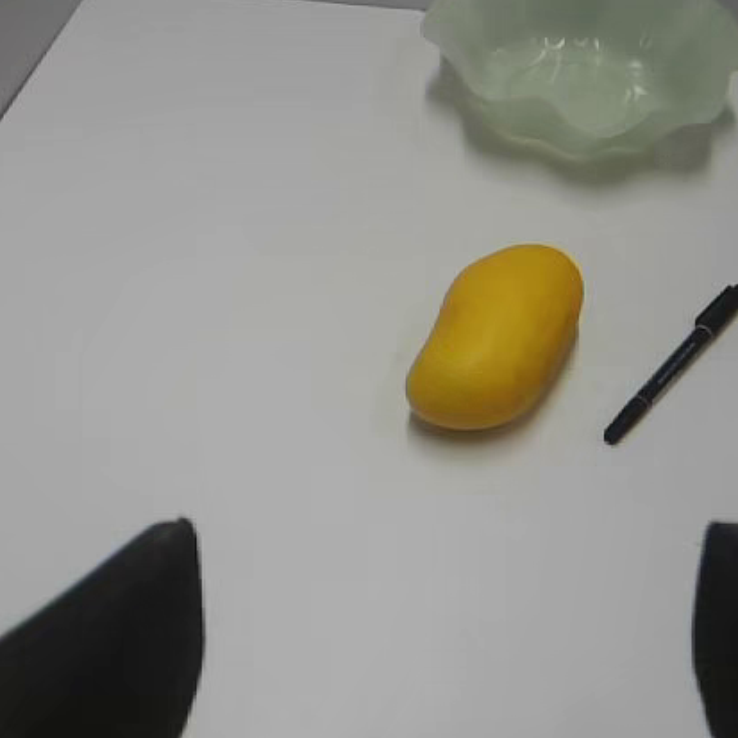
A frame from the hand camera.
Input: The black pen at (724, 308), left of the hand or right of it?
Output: right
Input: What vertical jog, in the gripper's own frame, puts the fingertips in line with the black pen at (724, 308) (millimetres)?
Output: down: 78 mm
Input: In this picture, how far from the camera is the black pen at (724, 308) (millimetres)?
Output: 477 mm
